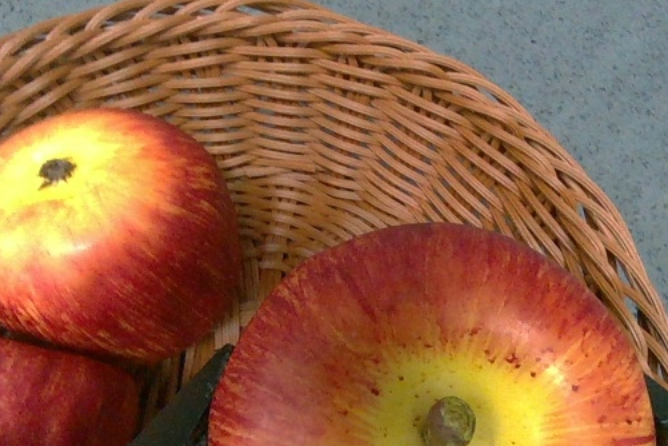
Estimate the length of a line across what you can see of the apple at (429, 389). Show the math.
Real size ≈ 5.8 cm
Edges: (219, 389), (647, 389)
Size in pixels = 647 - 219 = 428 px
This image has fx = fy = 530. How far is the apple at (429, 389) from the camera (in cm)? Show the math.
Depth = focal length * real size / size in pixels = 530 * 5.8 / 428 = 7.2 cm
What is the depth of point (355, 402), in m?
0.07
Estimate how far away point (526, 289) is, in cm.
7.2
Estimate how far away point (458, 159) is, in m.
0.18
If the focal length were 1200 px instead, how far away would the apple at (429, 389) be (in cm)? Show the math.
Depth = focal length * real size / size in pixels = 1200 * 5.8 / 428 = 16.3 cm
